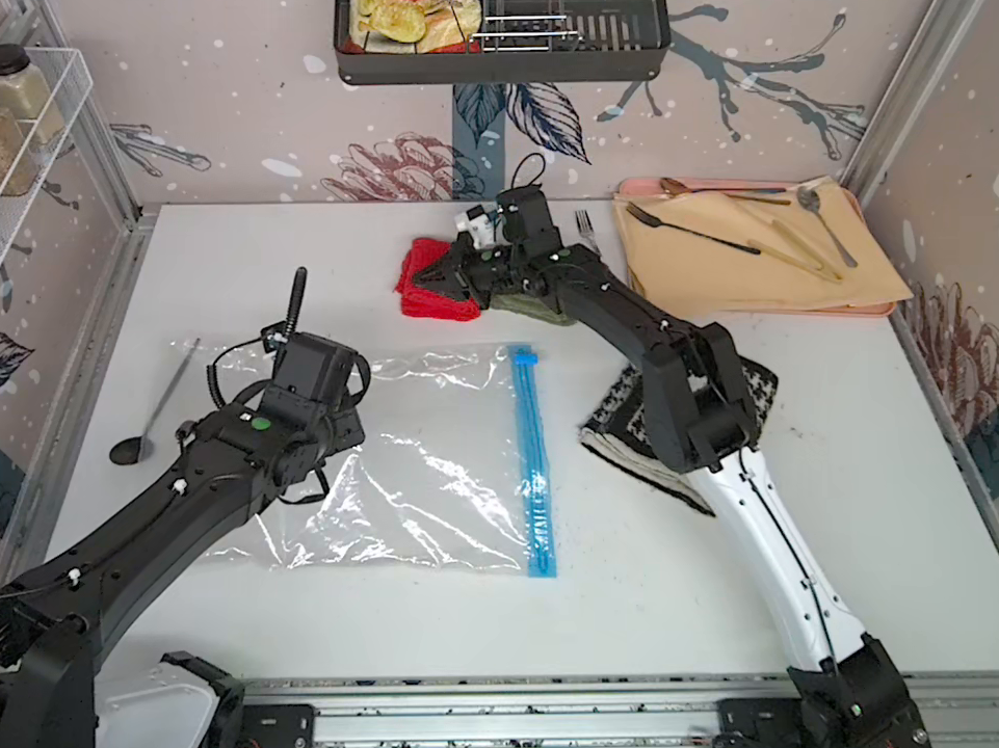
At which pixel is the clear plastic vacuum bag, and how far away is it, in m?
(446, 474), 0.877 m
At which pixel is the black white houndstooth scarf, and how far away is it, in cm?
(619, 426), 92.9 cm
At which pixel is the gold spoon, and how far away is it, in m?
(671, 186), 1.247 m
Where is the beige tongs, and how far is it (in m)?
(822, 265), 1.145 m
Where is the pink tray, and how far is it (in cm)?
(658, 185), 125.3 cm
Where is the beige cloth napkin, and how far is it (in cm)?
(803, 244), 117.0 cm
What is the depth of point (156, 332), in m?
1.086
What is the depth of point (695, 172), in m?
1.240
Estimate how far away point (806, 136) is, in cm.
122.1
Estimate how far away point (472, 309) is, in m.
1.066
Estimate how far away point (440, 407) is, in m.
0.990
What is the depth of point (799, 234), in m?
1.182
